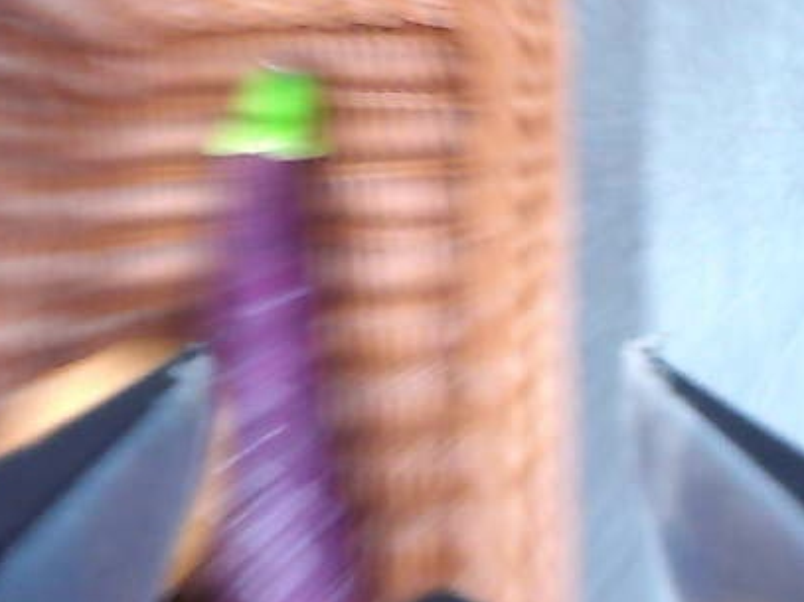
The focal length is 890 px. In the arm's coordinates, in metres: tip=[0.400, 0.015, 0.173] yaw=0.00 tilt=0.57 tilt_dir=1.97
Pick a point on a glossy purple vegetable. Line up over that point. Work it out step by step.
Glossy purple vegetable: pixel (283, 575)
Where the gripper would land: (528, 376)
Offset right in the picture ≈ 0.004 m
Offset up in the picture ≈ -0.005 m
Picture right, in the arm's axes = (cos(yaw), sin(yaw)) = (cos(0.00), sin(0.00)) = (1.000, 0.000)
Picture up, in the arm's axes = (-sin(yaw), cos(yaw)) = (0.000, 1.000)
Move = offset right * picture right + offset up * picture up = 0.004 * (1.000, 0.000) + (-0.005) * (0.000, 1.000) = (0.004, -0.005) m
Target = tip + move = (0.400, 0.015) + (0.004, -0.005) = (0.404, 0.010) m
Distance to move = sqrt(0.004^2 + (-0.005)^2) = 0.006 m
Lined up already (within 0.02 m)? 0.006 < 0.02, so yes
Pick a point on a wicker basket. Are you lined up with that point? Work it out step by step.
Wicker basket: pixel (103, 0)
Where the gripper would land: (528, 376)
Offset right in the picture ≈ -0.140 m
Offset up in the picture ≈ 0.115 m
Picture right, in the arm's axes = (cos(yaw), sin(yaw)) = (cos(0.00), sin(0.00)) = (1.000, 0.000)
Picture up, in the arm's axes = (-sin(yaw), cos(yaw)) = (0.000, 1.000)
Move = offset right * picture right + offset up * picture up = -0.140 * (1.000, 0.000) + 0.115 * (0.000, 1.000) = (-0.140, 0.115) m
Target = tip + move = (0.400, 0.015) + (-0.140, 0.115) = (0.260, 0.130) m
Distance to move = sqrt((-0.140)^2 + 0.115^2) = 0.181 m
Lined up (within 0.02 m)? 0.181 >= 0.02, so no
